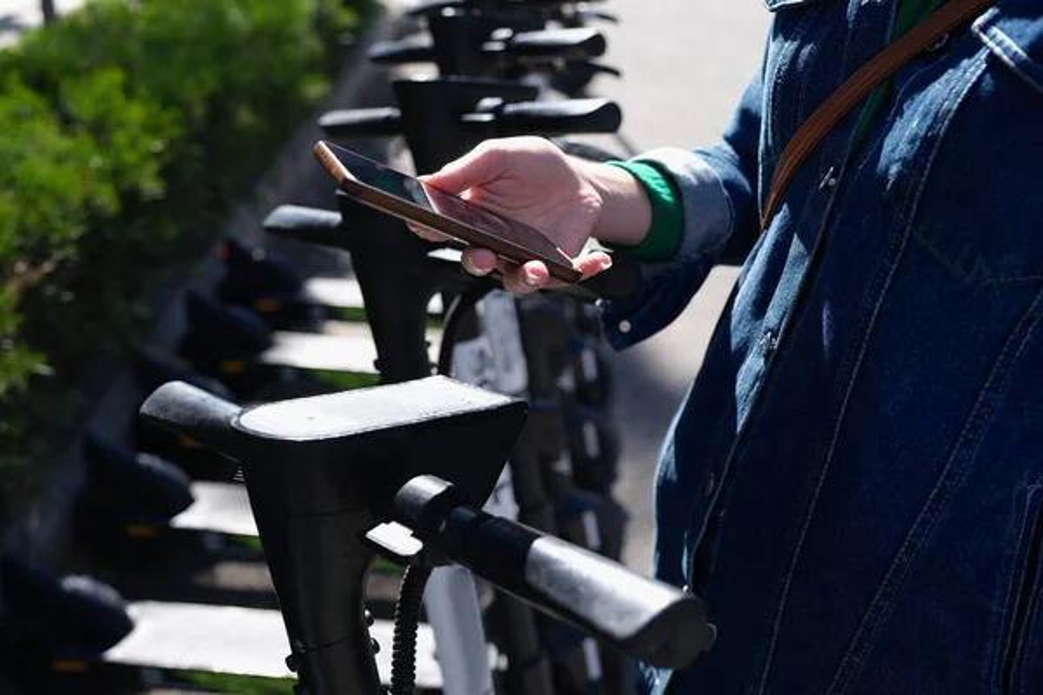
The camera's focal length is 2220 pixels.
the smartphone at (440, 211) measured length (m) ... 0.15
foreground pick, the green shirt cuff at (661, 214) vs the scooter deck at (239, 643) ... green shirt cuff
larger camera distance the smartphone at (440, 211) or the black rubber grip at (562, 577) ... smartphone
